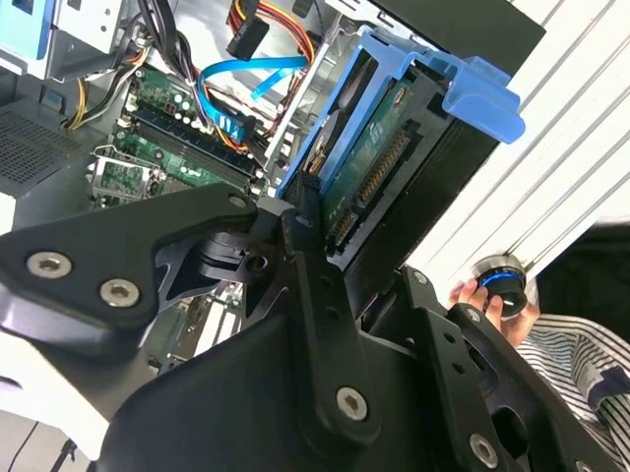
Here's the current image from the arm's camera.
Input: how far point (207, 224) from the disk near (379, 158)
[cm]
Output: 5.2
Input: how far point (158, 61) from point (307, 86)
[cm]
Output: 20.2
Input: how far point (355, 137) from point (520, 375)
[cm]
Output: 8.9
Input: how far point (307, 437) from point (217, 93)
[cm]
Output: 34.4
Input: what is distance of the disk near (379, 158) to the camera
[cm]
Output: 11.3
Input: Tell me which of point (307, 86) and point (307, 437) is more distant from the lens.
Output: point (307, 86)
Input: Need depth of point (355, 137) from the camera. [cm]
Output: 13.7
